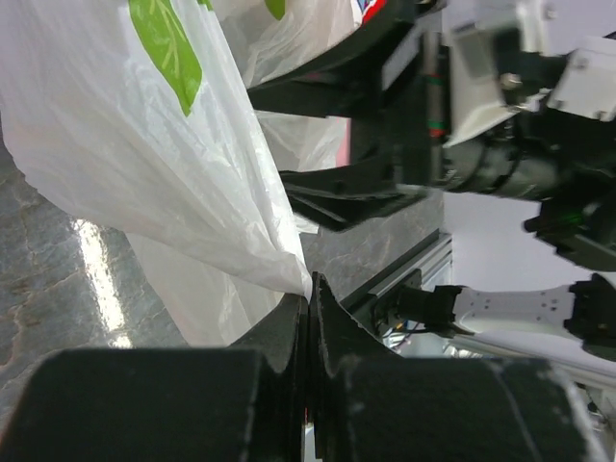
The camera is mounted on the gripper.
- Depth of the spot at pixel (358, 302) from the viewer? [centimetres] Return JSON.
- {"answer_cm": 64.0}
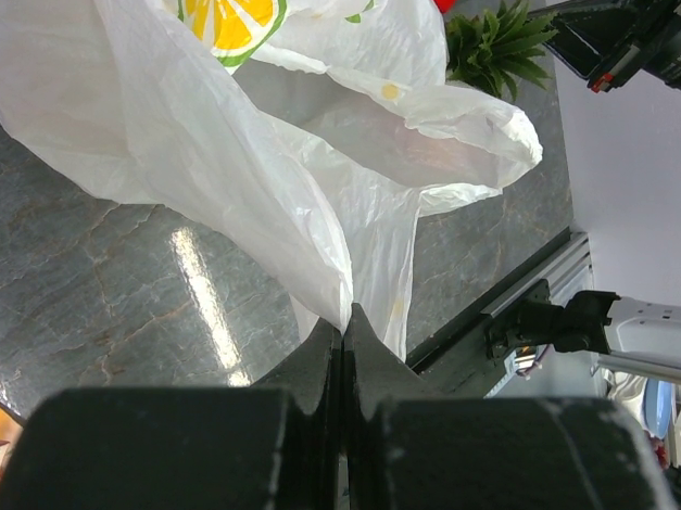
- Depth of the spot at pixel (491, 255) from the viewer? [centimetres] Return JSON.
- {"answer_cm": 65.3}
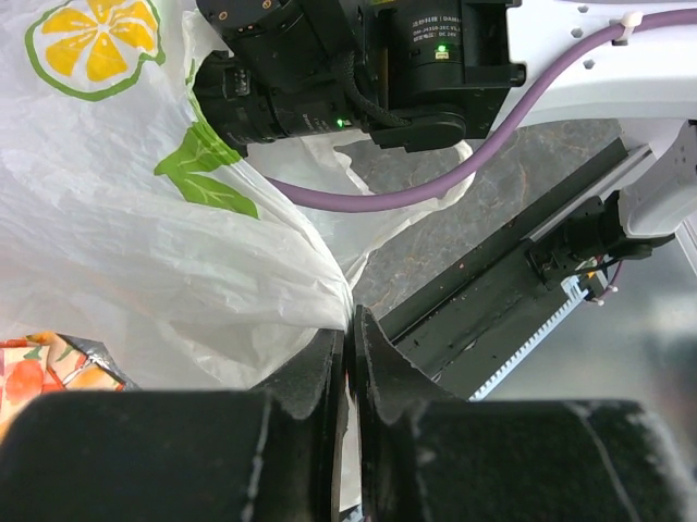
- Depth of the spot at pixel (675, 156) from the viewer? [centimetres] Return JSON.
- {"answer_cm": 39.3}
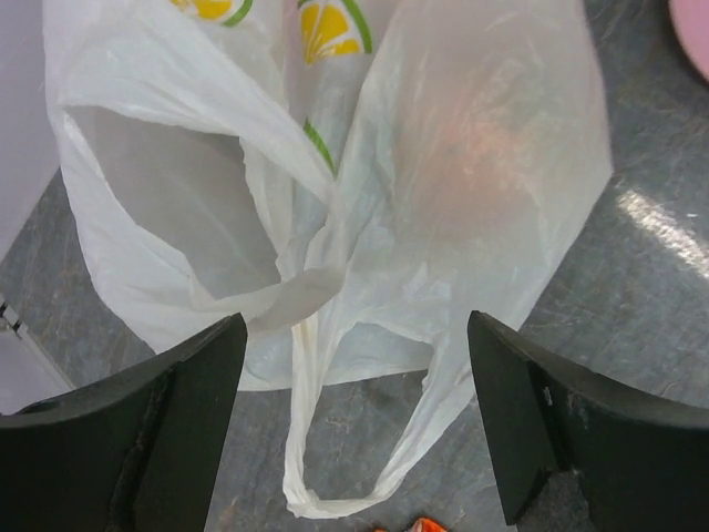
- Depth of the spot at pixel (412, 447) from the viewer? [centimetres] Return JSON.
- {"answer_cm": 26.8}
